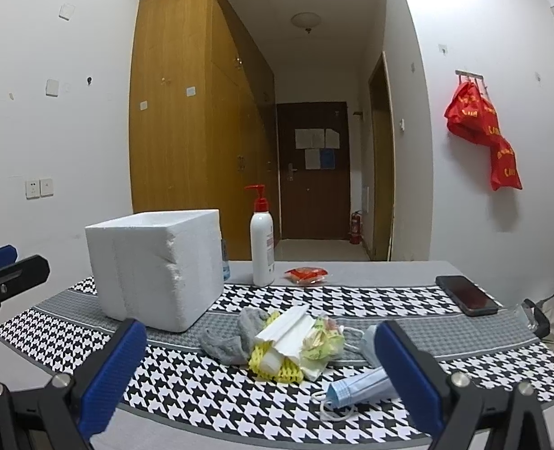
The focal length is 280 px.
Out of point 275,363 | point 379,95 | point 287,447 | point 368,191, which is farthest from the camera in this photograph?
point 368,191

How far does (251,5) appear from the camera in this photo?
1.917 meters

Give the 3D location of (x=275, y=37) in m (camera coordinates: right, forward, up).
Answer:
(0.018, 2.628, 2.144)

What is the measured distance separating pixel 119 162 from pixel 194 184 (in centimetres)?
54.9

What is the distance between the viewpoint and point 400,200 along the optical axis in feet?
6.340

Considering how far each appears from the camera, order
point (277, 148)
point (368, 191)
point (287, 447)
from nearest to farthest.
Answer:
point (287, 447) → point (368, 191) → point (277, 148)

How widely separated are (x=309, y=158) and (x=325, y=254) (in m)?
1.457

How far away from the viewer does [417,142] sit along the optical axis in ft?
4.851

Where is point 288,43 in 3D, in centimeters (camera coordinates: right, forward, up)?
(16.5, 278.2, 217.8)

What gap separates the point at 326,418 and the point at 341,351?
8.8 centimetres

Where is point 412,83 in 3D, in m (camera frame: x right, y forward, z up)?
(0.853, 1.406, 0.889)

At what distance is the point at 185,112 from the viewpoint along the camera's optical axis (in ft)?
5.084

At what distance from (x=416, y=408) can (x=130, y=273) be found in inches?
15.54

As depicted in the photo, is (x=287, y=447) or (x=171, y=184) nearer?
(x=287, y=447)

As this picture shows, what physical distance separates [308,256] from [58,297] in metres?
3.002

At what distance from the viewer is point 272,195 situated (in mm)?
3605

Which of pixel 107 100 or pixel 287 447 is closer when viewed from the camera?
pixel 287 447

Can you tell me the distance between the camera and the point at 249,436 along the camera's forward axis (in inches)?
7.53

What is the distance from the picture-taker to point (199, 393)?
246 mm

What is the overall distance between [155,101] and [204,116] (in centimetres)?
39.4

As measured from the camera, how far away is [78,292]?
19.38 inches

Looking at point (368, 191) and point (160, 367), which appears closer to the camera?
point (160, 367)

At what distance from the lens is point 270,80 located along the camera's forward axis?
11.754ft
